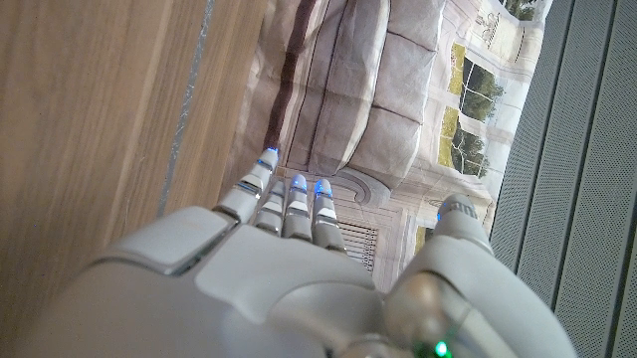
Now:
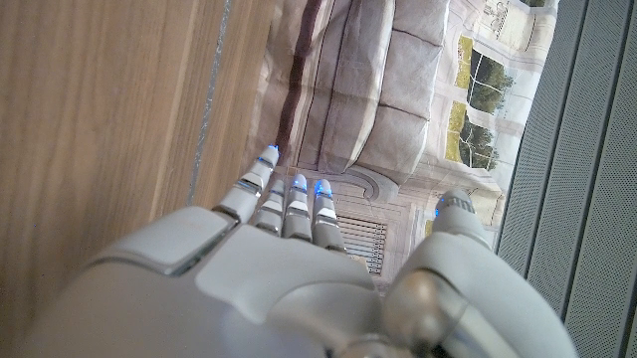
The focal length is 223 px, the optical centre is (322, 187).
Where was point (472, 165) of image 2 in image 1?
[463, 172]
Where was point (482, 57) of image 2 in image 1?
[473, 65]
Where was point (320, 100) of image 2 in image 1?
[313, 99]
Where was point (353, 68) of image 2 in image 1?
[347, 67]
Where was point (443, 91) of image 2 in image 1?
[436, 96]
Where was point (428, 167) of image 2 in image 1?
[420, 172]
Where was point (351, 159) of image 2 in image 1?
[343, 161]
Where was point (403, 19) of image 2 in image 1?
[398, 22]
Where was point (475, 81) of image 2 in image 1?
[467, 88]
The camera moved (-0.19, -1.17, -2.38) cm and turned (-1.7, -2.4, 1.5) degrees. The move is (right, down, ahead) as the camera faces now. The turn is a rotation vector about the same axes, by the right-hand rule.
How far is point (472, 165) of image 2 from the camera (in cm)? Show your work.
In image 1: (463, 172)
Lens distortion: small
Without the rotation = (463, 172) rotated by (1.7, 2.4, -1.5) degrees = (476, 161)
Shift in x = 476 - 472 = 4 px, too small to triangulate
Estimated depth: about 64.3 cm
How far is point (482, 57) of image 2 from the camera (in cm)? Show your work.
In image 1: (473, 65)
Lens distortion: small, but non-square pixels can throw off triangulation
Estimated depth: about 66.4 cm
